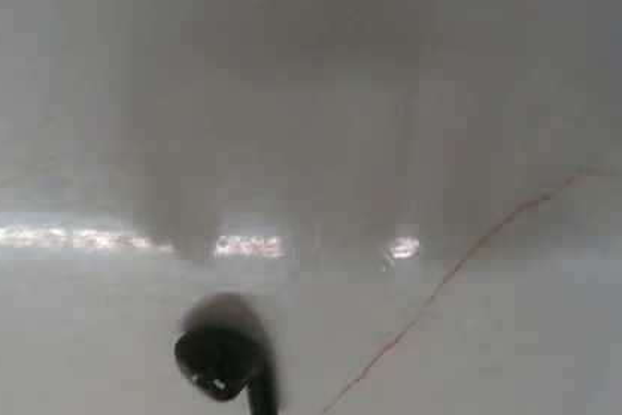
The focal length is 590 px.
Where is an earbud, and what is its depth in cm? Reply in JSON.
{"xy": [220, 359], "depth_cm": 11.7}
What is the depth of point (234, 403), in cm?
13.6
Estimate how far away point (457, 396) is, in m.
0.133
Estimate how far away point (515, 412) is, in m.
0.135
